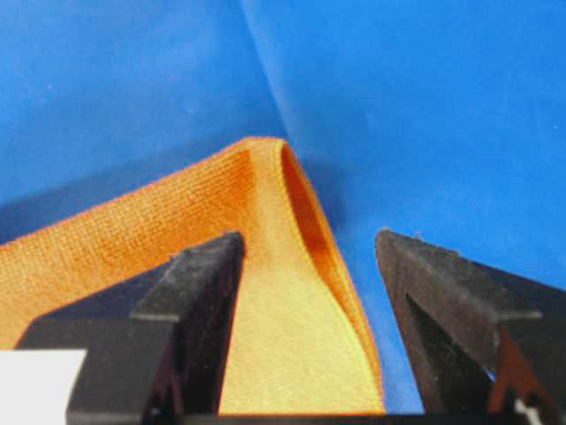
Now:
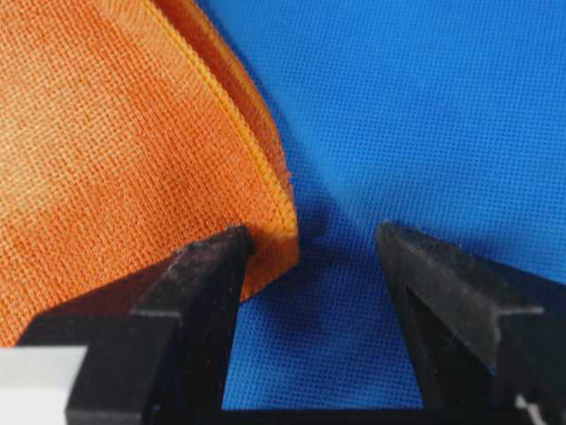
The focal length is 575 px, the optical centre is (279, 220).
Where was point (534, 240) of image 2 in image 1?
out of view
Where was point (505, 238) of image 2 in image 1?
out of view
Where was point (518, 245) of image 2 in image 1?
out of view
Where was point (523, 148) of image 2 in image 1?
out of view
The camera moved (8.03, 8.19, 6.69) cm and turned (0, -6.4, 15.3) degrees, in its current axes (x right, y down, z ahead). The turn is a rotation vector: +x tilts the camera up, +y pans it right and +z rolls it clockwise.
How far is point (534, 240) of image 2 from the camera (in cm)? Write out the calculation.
Match in image 1: out of view, so can't triangulate
Depth by eye ≈ 16.2 cm
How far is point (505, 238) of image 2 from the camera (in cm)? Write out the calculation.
Match in image 1: out of view, so can't triangulate
Depth by eye ≈ 16.2 cm
